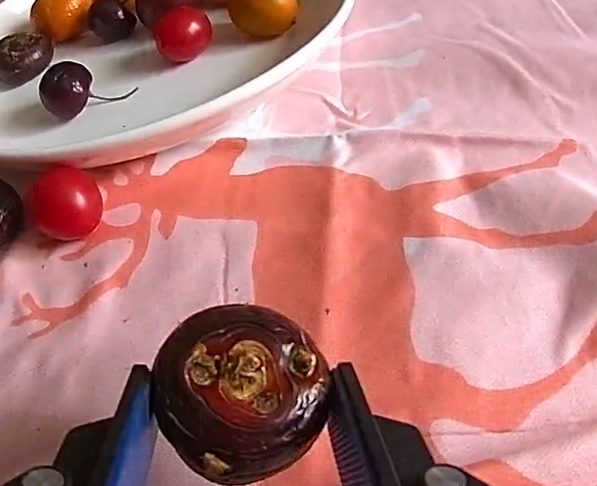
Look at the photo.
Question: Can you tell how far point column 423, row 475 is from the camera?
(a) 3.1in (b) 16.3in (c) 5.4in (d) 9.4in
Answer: a

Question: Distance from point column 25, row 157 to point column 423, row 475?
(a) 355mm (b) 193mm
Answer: b

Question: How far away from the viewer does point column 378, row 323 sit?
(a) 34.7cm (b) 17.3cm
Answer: b

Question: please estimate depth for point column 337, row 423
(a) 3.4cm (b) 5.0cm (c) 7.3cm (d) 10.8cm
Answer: d

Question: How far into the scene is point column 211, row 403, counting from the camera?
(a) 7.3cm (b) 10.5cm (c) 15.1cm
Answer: b

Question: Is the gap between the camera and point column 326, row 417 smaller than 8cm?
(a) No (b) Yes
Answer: a

